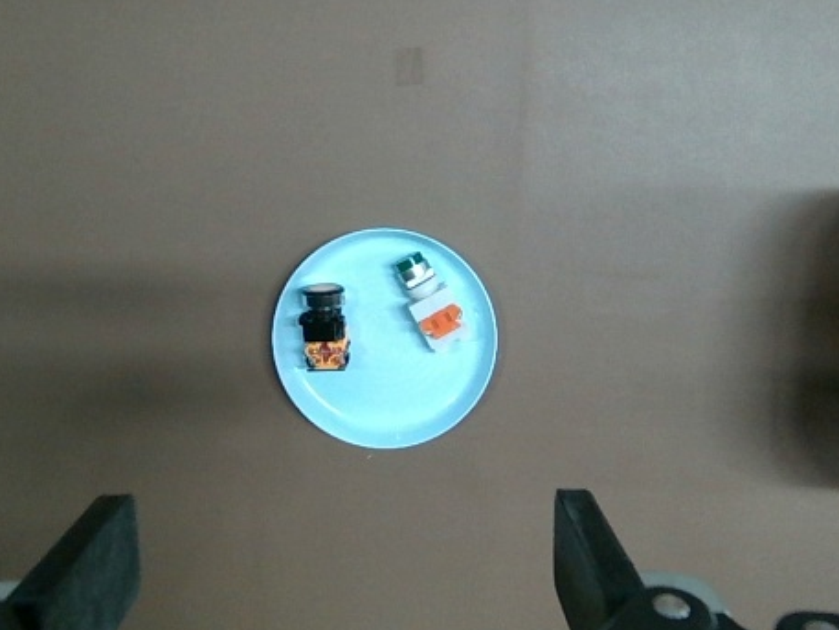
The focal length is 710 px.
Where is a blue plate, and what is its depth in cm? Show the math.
Position in the image: (402, 392)
Edge pixels: (272, 337), (496, 337)
Span in the image = 496 − 272 = 224 px
Actual span ≈ 18.4 cm
Distance = focal length × actual span ÷ span in the image = 710 × 18.4 ÷ 224 = 58.3 cm
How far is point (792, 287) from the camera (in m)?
0.59
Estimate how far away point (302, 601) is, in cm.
62.0
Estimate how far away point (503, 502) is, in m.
0.61
